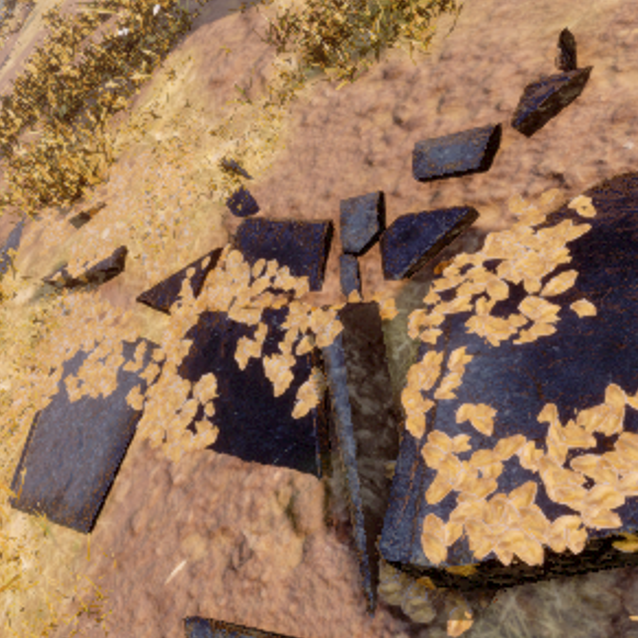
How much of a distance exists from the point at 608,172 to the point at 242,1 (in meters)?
6.39

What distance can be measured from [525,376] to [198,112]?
18.3 feet

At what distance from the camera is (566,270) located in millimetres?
4151

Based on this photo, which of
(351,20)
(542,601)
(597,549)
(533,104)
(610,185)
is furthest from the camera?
(351,20)

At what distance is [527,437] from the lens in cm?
366

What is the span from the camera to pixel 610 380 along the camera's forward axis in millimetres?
3636

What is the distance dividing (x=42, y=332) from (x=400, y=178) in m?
4.38

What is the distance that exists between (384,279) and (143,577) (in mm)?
2558

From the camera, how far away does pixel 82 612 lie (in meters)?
5.01

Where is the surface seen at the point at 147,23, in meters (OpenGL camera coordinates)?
(-2.93, 5.12, -11.13)

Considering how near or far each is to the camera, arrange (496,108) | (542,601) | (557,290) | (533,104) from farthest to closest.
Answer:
(496,108) > (533,104) > (557,290) > (542,601)

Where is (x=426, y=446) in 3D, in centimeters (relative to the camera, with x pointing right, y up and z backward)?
(49, -59, -386)

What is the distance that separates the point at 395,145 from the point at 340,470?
2702 mm

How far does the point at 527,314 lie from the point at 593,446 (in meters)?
0.83

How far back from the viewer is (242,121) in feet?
24.8

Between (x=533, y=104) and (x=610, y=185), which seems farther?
(x=533, y=104)

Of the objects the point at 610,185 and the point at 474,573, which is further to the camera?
the point at 610,185

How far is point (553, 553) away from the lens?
3.33 meters

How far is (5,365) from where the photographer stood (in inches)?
298

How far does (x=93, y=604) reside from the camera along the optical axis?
16.5 feet

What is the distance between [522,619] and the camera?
3564 mm

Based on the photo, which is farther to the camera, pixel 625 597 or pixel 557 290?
pixel 557 290

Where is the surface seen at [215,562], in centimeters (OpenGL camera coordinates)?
(-68, -145, -466)
